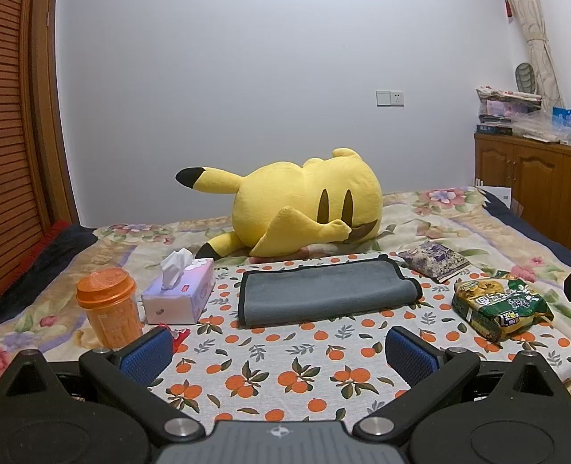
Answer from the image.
Which is the closer of the two, the spot at pixel 152,372 or the spot at pixel 279,134? the spot at pixel 152,372
Can you tell how far the spot at pixel 183,144 is from the camera? about 1.76 metres
Is the gap between the camera and the spot at pixel 296,173 smaller than 2 metres? True or false? true
